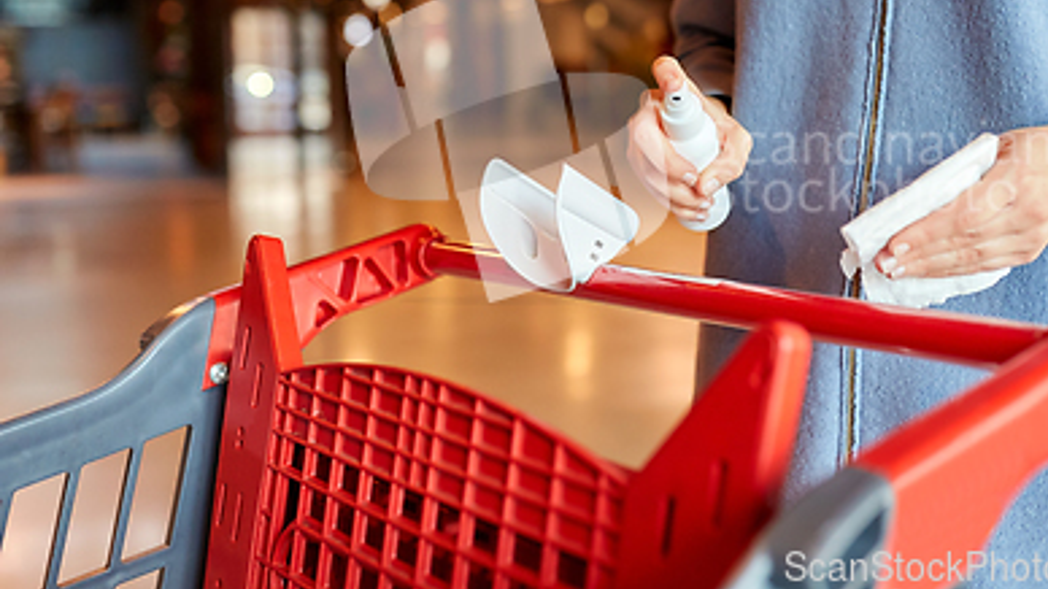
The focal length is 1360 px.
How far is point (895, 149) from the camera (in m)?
1.211
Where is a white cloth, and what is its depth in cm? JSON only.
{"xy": [911, 212], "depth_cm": 99.2}
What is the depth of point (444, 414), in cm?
93.0
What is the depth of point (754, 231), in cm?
134.2
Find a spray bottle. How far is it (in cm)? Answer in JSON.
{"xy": [695, 147], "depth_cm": 113.7}
